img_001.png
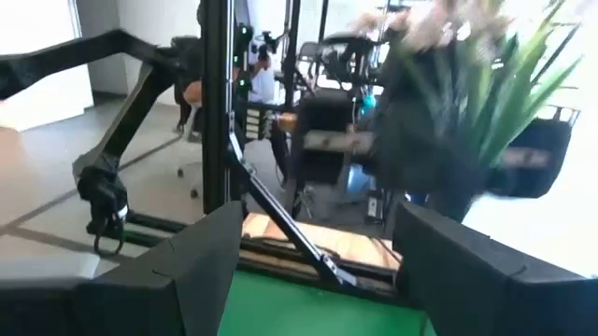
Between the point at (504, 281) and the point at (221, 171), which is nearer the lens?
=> The point at (504, 281).
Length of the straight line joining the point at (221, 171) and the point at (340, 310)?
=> 0.303 metres.
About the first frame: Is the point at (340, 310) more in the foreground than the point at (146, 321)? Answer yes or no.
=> No.
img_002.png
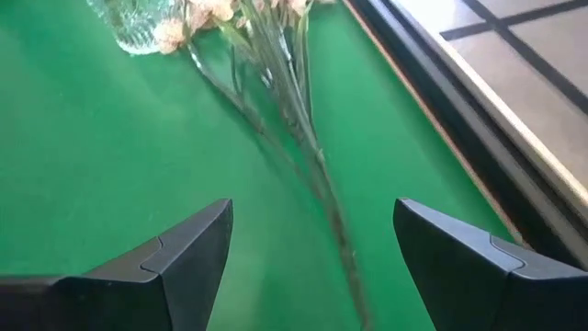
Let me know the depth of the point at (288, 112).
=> 0.177 metres.
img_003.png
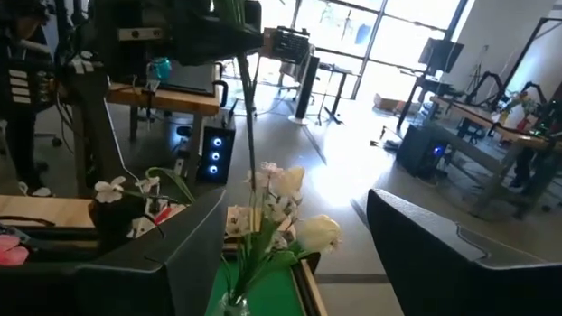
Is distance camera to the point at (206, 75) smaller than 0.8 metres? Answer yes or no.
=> No.
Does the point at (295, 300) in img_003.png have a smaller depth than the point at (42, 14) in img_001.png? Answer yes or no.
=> Yes.
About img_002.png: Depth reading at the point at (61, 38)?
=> 0.260 metres.
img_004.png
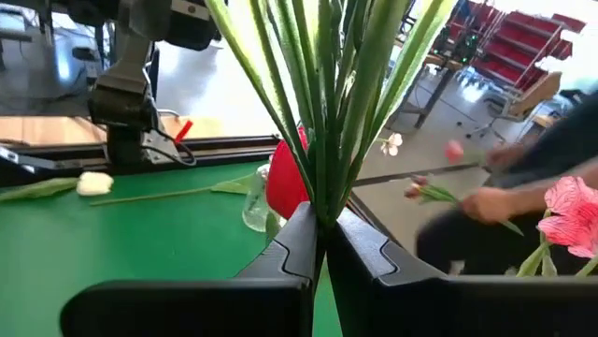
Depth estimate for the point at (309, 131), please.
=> 0.090 metres.
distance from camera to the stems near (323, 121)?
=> 0.087 metres.
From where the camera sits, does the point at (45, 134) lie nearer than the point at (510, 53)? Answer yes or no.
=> Yes.
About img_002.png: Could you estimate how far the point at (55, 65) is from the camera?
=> 0.239 metres.
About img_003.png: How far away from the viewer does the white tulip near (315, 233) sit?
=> 0.287 metres.
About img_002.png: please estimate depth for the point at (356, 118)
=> 0.178 metres.
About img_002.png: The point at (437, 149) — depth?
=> 0.161 metres.
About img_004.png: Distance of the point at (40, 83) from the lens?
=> 1.767 metres.
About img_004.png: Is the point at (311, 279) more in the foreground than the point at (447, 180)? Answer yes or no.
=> Yes.
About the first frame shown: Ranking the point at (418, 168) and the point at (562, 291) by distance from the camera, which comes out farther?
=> The point at (418, 168).
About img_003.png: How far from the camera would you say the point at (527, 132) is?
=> 2.732 metres.
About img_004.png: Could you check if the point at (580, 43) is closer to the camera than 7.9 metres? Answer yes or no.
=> Yes.
